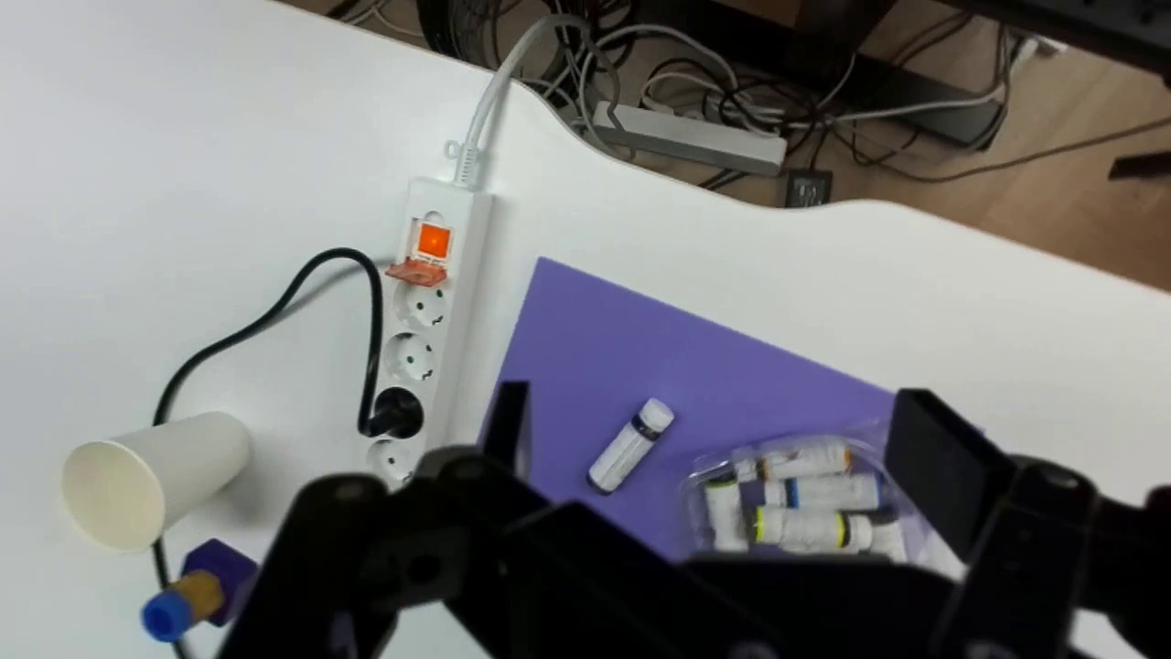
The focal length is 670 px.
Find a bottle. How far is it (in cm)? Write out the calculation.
Pixel: (640, 433)
Edge pixels: (596, 488), (664, 404)
Size in pixels = √((664 − 596)² + (488 − 404)²) = 108 px
True size ≈ 8.0 cm
Depth = focal length × true size / size in pixels = 670 × 8.0 / 108 = 49.6 cm
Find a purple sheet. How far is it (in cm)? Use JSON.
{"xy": [607, 349], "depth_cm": 49.4}
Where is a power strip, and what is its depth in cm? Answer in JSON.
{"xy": [428, 291], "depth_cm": 48.1}
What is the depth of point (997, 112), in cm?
104.7
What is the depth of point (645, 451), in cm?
48.5
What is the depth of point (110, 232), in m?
0.564
